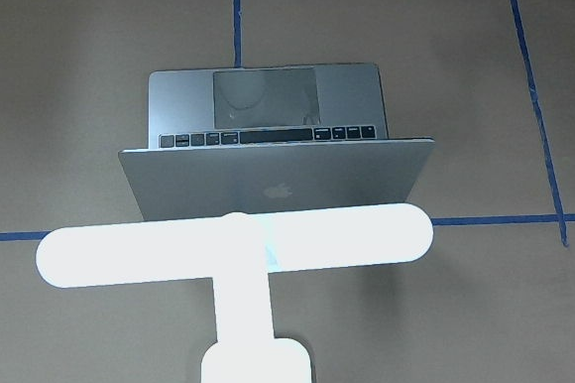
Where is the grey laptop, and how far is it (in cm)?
(235, 138), 87.3 cm
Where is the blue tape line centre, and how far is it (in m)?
(237, 7), 0.965 m
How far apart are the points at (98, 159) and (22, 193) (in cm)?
10.0
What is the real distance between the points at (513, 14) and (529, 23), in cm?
2.7
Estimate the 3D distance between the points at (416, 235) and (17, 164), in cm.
57.2
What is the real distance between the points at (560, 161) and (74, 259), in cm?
65.6
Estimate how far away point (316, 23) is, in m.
0.967
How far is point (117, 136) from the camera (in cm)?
88.2
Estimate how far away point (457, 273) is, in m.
0.827
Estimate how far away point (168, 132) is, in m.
0.878
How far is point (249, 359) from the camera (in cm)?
43.8
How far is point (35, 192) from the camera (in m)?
0.844
